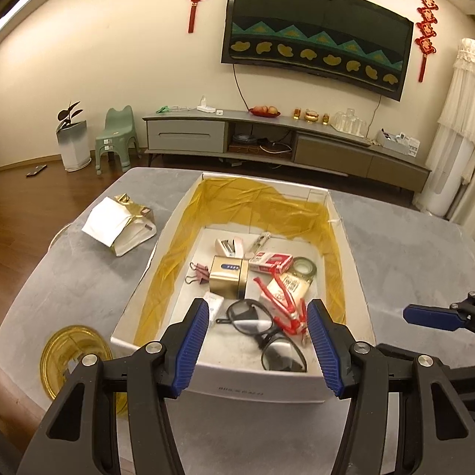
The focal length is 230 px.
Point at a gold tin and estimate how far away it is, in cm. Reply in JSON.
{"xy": [228, 277], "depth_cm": 30.2}
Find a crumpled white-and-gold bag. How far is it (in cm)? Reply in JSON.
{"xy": [120, 227], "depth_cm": 34.0}
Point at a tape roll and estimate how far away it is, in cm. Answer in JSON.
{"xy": [304, 267], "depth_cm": 38.5}
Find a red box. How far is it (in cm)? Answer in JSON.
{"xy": [270, 262], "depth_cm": 34.7}
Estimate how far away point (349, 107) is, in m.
1.504
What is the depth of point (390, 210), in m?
0.615
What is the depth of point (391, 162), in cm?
142.4
